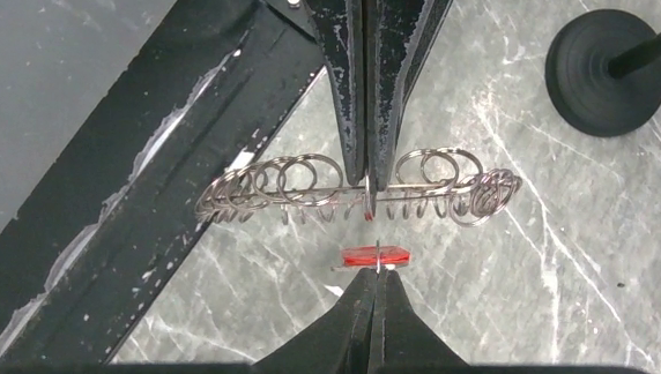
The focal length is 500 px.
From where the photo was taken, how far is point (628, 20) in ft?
1.34

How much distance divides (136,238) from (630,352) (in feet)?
1.41

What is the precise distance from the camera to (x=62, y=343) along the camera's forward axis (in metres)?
0.41

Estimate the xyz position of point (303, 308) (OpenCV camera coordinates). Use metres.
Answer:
(-0.021, 0.100, 0.410)

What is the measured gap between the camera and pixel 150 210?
41.2 cm

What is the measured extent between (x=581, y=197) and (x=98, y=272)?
0.40 m

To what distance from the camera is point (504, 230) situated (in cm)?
41.4

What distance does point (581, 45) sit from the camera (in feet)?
1.34

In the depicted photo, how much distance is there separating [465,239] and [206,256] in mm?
212

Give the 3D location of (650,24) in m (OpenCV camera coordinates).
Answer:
(0.287, -0.147, 0.425)

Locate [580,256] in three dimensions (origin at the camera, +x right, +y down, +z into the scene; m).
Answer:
(0.219, 0.061, 0.413)

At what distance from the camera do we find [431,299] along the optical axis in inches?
16.15

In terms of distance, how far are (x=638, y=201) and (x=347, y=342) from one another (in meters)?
0.43

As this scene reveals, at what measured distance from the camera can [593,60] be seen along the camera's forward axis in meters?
0.41

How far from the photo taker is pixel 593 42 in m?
0.41

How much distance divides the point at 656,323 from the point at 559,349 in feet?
0.31

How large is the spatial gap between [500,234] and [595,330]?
0.12 metres

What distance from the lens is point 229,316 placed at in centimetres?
41.0
